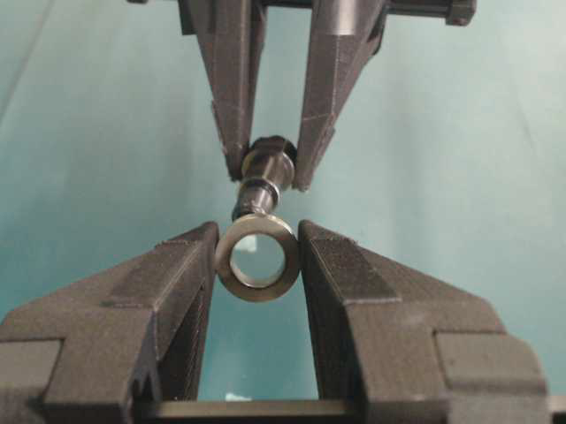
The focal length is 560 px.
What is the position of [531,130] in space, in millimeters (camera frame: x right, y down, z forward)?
(132, -40, 286)

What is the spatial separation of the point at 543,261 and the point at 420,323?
189mm

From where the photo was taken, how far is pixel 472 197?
0.255 meters

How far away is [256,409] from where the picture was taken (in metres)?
0.069

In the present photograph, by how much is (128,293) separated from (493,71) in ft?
0.914

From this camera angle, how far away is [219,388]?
189 millimetres

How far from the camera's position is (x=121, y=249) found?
214mm

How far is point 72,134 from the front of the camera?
0.802 ft

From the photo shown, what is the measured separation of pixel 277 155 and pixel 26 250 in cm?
12.1

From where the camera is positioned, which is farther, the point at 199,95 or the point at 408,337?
the point at 199,95

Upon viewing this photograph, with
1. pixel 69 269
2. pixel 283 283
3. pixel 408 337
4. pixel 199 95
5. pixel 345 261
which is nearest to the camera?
pixel 408 337

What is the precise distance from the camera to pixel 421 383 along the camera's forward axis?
0.066m

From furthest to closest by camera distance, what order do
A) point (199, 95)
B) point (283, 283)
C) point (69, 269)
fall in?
point (199, 95) > point (69, 269) > point (283, 283)

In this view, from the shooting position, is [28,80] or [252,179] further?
[28,80]

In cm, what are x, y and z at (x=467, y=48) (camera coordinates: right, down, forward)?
(11.0, -9.0, 31.6)

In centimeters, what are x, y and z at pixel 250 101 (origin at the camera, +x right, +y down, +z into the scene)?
(-0.5, -2.8, 14.5)

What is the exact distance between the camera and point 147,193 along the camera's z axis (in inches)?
9.11

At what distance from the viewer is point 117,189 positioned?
23.0 cm

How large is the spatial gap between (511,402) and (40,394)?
0.055 meters

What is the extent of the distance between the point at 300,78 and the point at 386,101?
0.045 metres

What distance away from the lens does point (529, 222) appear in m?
0.251

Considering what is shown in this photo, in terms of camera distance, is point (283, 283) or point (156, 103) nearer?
point (283, 283)

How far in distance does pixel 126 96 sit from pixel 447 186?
15.4 cm
